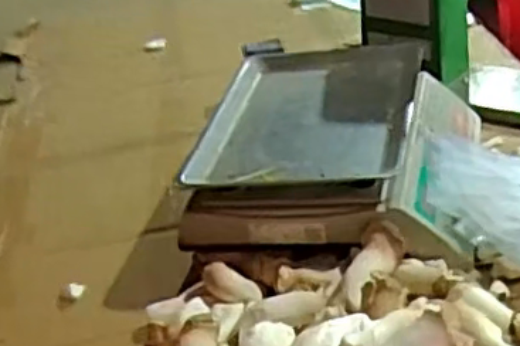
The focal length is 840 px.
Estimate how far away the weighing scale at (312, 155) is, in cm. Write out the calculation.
Edges: (197, 139), (479, 139)
Physical size ≈ 33.5 cm
Size in pixels = 479 − 197 = 282 px
Depth = focal length × physical size / size in pixels = 840 × 33.5 / 282 = 99.8 cm
